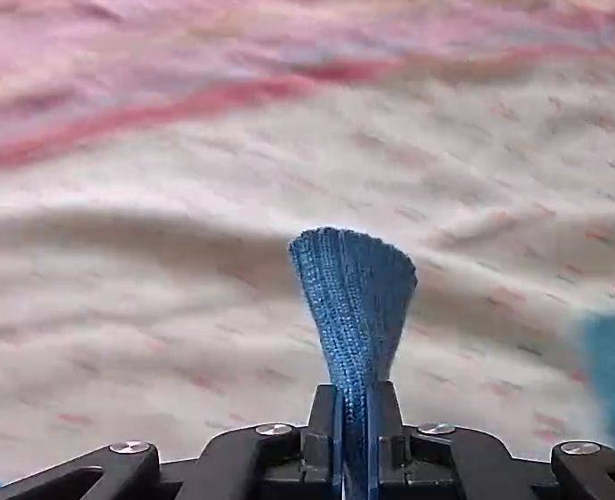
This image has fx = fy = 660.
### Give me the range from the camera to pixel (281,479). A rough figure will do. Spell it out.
Eighty-nine millimetres

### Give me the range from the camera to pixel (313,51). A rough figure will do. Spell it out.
Five hundred ninety millimetres

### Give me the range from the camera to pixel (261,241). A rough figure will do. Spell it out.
Four hundred six millimetres

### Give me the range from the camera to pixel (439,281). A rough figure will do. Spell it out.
Three hundred sixty-two millimetres

